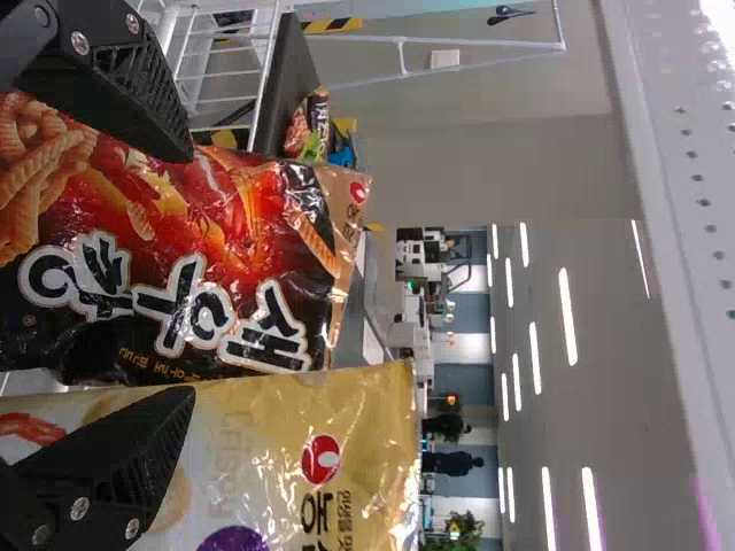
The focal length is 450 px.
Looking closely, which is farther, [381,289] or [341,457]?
[381,289]

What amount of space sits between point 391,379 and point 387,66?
6.091 feet

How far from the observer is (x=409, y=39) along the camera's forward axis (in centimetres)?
166.5

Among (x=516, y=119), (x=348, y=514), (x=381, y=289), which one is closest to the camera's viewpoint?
(x=348, y=514)

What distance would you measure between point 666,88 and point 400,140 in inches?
63.54

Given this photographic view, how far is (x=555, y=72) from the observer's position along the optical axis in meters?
1.725

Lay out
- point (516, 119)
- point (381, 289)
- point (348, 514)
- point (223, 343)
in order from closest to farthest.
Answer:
point (348, 514) < point (223, 343) < point (516, 119) < point (381, 289)

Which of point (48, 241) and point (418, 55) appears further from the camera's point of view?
point (418, 55)

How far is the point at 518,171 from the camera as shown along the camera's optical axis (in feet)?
6.395

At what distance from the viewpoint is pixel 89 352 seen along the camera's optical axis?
0.635ft

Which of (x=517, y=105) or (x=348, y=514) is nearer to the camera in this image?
(x=348, y=514)

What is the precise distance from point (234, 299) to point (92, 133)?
104 millimetres

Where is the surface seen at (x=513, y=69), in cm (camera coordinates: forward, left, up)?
(176.6, -55.4, 80.2)

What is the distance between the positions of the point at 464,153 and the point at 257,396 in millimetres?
1829

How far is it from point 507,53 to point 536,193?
62.8 centimetres

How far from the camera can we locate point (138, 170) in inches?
8.29

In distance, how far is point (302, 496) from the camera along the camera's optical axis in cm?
16.3

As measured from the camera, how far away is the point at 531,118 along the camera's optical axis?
168.4 centimetres

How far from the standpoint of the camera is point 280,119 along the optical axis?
3.753 ft

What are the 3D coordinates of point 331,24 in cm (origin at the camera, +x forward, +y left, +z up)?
(202.1, 18.6, 112.0)

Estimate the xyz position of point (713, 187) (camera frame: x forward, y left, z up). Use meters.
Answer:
(0.248, -0.189, 0.047)

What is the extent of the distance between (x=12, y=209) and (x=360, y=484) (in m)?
0.185

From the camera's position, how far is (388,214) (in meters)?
2.325
